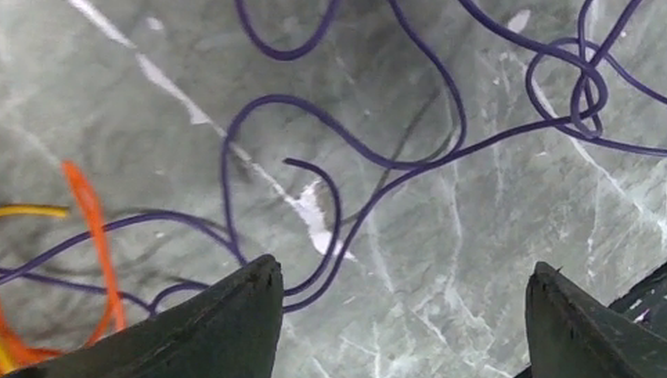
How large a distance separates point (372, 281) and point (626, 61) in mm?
111

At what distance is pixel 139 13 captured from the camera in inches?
5.82

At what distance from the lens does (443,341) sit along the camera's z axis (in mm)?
225

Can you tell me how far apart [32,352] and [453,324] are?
0.446 ft

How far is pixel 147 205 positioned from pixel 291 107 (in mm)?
47

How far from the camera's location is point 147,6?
14.8cm

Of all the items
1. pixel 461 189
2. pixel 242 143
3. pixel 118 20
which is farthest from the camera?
pixel 461 189

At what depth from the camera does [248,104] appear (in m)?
0.164

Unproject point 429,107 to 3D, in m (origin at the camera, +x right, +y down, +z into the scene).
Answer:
(0.029, -0.024, 0.175)

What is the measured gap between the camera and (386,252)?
7.79 inches

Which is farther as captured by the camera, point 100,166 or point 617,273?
point 617,273

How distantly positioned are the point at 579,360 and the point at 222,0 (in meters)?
0.114

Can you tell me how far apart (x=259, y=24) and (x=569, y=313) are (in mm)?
102

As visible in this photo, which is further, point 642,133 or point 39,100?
point 642,133

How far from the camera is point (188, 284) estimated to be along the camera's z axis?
18.7cm

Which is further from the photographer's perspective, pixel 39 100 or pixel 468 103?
pixel 468 103

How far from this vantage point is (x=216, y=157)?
16.9 cm

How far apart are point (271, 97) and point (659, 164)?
14.3 centimetres

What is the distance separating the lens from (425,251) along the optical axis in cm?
20.1

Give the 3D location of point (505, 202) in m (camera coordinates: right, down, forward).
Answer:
(0.059, 0.005, 0.199)

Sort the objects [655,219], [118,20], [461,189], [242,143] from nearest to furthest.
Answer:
[118,20] → [242,143] → [461,189] → [655,219]

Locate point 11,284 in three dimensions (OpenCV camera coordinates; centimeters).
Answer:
(-8.6, 2.6, 17.5)

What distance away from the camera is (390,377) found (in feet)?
0.748
